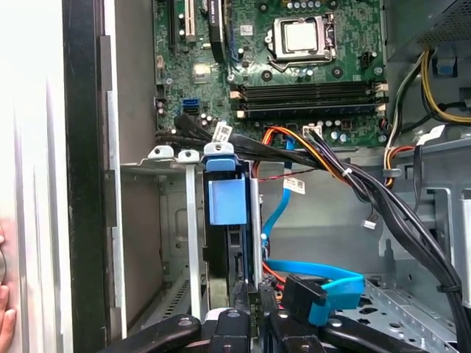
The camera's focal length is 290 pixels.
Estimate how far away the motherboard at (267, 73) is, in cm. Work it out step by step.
Physical size ≈ 24.5 cm
Edge pixels: (155, 73), (385, 73)
Size in the image = 385 - 155 = 230 px
Distance = focal length · physical size / size in the image = 290 · 24.5 / 230 = 30.9 cm
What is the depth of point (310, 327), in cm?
10.6
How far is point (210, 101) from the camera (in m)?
0.312
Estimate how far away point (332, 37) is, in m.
0.308
